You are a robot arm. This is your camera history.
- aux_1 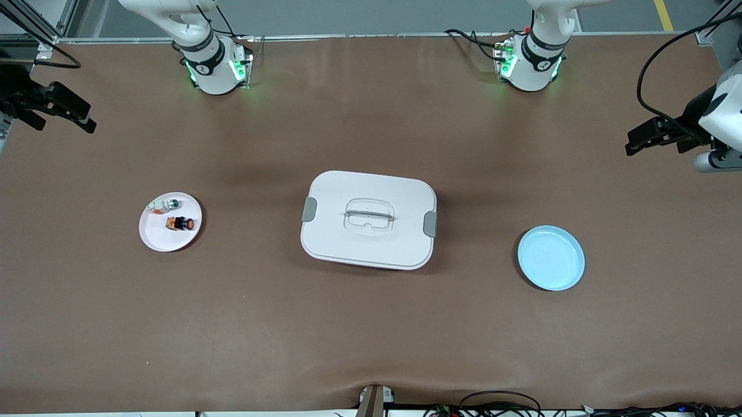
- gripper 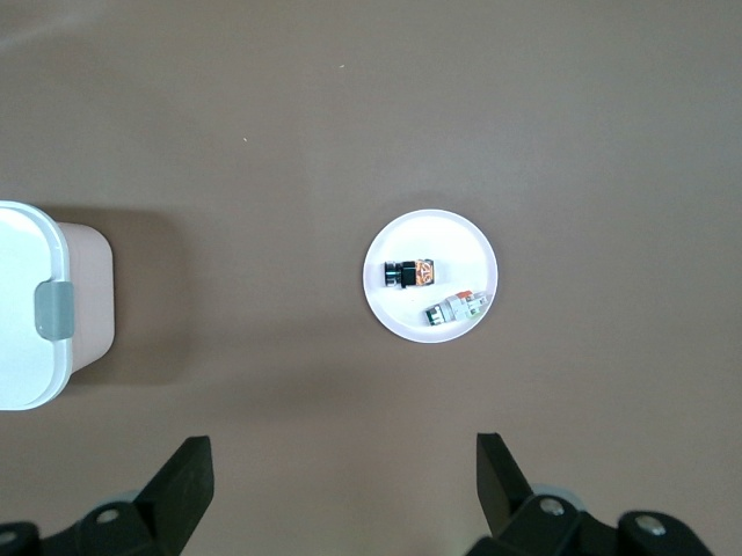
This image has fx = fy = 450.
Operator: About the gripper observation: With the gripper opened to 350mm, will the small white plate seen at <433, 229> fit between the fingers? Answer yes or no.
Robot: Yes.
